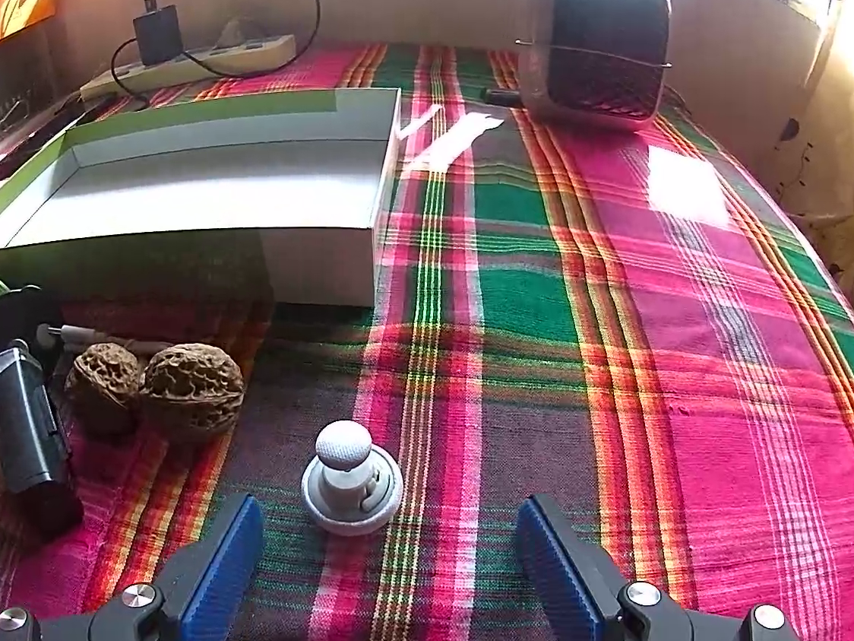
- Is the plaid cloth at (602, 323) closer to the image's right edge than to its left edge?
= yes
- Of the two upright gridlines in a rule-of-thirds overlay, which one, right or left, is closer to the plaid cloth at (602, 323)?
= right
